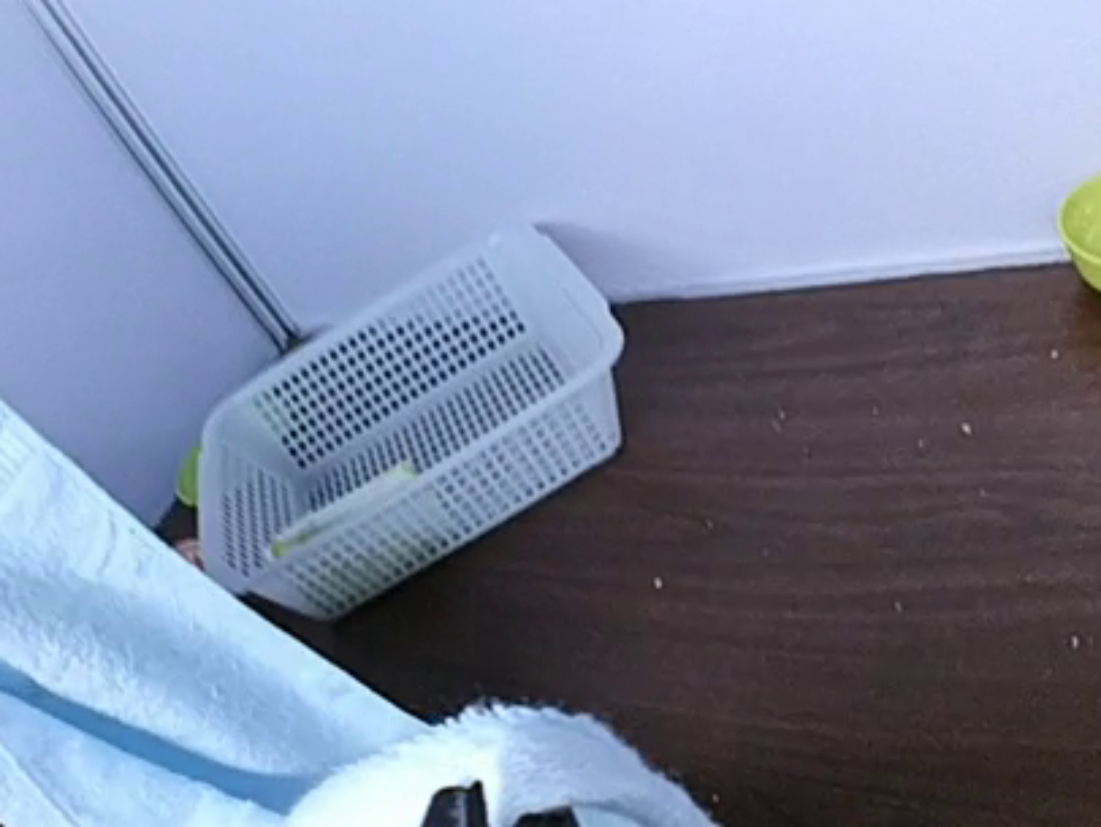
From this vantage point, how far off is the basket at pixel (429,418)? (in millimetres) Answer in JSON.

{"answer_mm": 824}

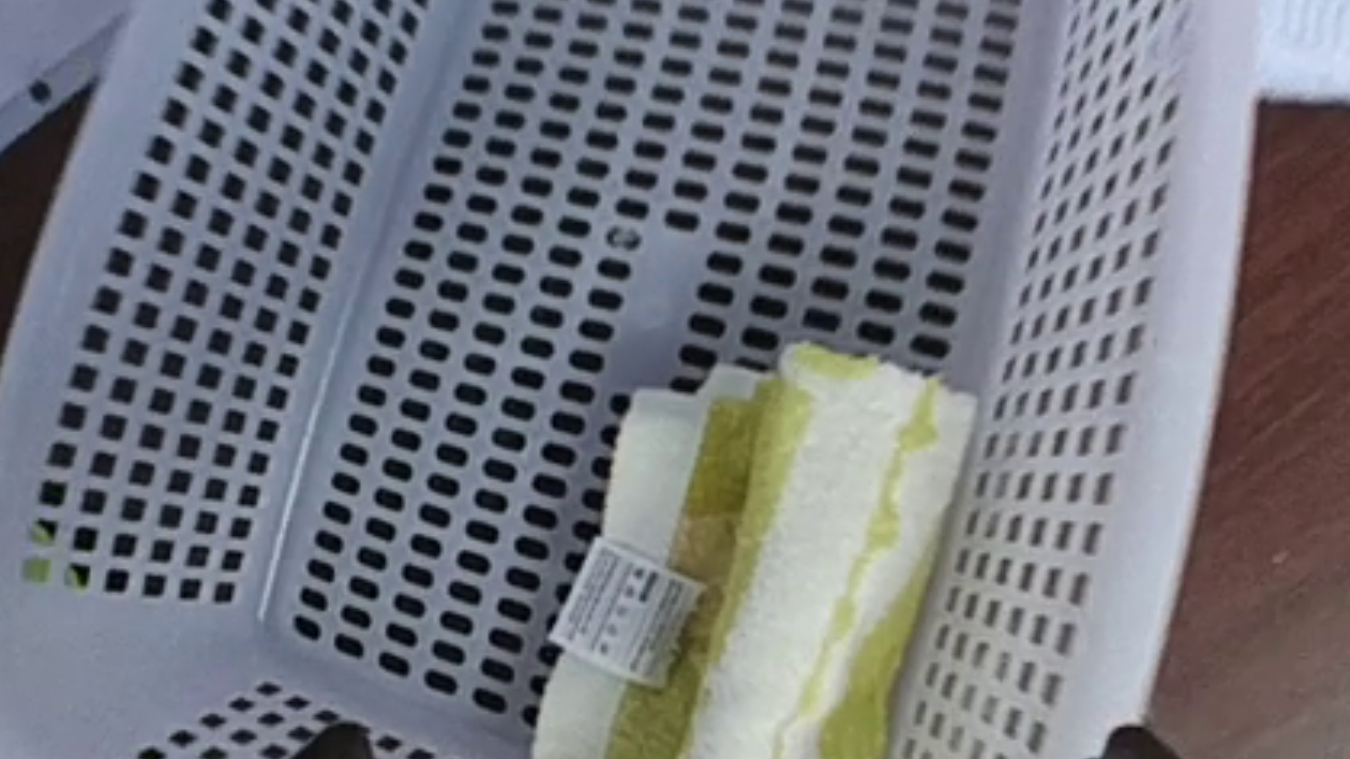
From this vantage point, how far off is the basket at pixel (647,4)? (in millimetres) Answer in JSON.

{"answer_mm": 331}

